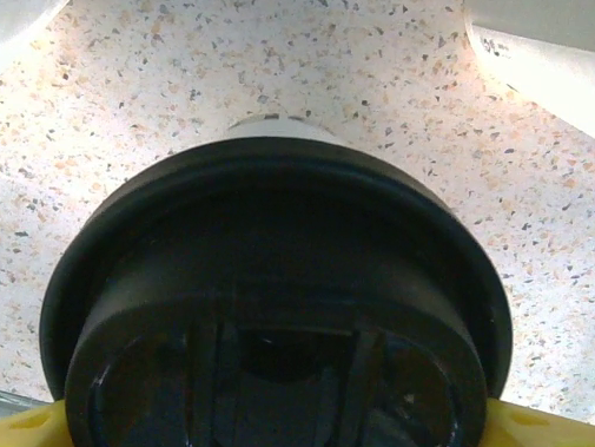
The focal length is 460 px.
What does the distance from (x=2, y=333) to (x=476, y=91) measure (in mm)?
235

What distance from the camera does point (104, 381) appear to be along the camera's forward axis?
0.234 ft

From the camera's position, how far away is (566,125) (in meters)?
0.182

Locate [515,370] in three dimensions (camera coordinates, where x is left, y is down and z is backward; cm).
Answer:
(-10.8, 7.3, -23.0)

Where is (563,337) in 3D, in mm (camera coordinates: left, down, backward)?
(-126, 54, -222)

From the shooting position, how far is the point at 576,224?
0.198m

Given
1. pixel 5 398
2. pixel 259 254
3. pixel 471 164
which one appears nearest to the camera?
pixel 259 254

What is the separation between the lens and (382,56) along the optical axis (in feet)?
0.557

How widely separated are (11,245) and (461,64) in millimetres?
197

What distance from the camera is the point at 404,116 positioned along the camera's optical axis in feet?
0.585

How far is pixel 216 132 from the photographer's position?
178 millimetres

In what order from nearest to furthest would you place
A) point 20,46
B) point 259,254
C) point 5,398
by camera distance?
1. point 259,254
2. point 20,46
3. point 5,398

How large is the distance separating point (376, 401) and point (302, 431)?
1.4 cm

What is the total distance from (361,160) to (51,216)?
0.523 ft

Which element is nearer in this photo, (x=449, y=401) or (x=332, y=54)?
(x=449, y=401)

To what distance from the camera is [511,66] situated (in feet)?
0.429

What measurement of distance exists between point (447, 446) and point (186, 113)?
0.142 metres

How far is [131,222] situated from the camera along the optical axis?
0.079 m

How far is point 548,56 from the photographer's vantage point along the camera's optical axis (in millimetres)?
101

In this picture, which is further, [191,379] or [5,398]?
[5,398]

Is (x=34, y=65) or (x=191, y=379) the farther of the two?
(x=34, y=65)

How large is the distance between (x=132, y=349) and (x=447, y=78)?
150 mm

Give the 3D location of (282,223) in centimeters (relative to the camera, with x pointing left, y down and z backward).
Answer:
(0.3, 0.0, -7.5)
